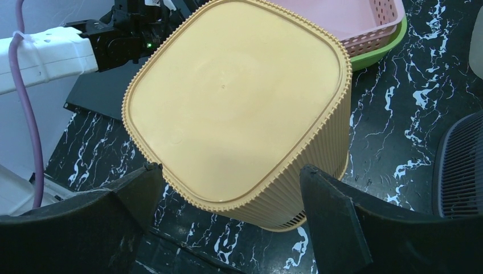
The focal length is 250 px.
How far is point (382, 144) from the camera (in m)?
0.457
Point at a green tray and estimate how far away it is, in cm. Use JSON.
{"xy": [369, 58], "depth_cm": 44.1}
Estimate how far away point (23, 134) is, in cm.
64.7
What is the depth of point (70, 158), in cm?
68.3
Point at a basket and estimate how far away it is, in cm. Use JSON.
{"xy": [361, 21], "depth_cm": 48.2}
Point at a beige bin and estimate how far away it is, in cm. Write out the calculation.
Position in the image: (237, 103)
Edge pixels: (181, 195), (319, 28)
Span in the image = sqrt((319 - 181)^2 + (195 - 28)^2) = 217 px
True span: about 19.6 cm
Depth = focal length * true span / span in the image = 250 * 19.6 / 217 = 22.6 cm
